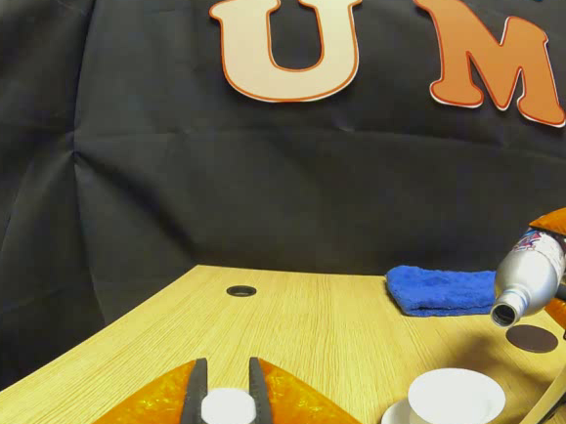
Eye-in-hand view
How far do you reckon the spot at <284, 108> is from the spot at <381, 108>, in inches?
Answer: 8 inches
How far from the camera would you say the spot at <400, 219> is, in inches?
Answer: 24 inches
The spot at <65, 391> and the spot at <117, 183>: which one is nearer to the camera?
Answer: the spot at <65, 391>
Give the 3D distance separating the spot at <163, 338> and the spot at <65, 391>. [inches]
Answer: 7 inches
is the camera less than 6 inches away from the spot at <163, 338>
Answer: no
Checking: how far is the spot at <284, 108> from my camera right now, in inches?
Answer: 24 inches
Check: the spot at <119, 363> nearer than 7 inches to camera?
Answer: no
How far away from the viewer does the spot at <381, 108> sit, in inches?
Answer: 22 inches
